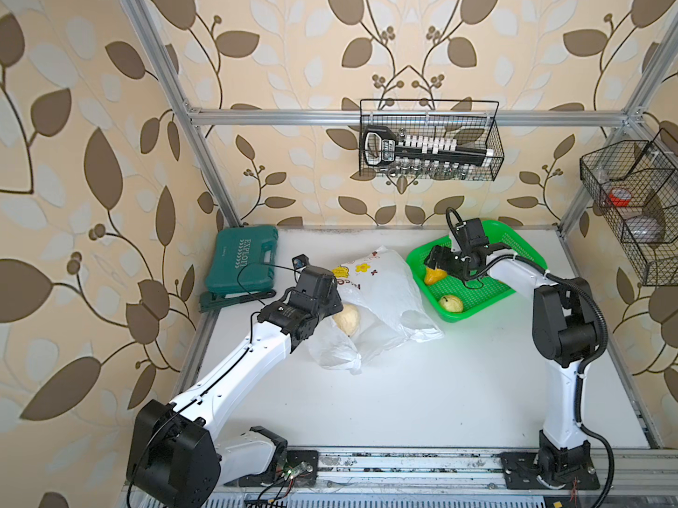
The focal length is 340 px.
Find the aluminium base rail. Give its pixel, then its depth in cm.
(347, 483), 74.4 cm
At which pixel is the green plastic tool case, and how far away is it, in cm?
(242, 260), 108.2 cm
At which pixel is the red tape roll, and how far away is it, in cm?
(621, 197), 82.7 cm
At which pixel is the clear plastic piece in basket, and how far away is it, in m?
(643, 227), 0.814 m
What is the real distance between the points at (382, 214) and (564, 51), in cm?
68.6
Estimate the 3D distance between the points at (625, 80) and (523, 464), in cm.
97.4
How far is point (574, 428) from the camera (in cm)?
63.3
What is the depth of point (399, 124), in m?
0.94
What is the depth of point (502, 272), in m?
0.73
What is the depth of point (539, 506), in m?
0.72
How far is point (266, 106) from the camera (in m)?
0.94
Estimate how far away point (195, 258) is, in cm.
102.6
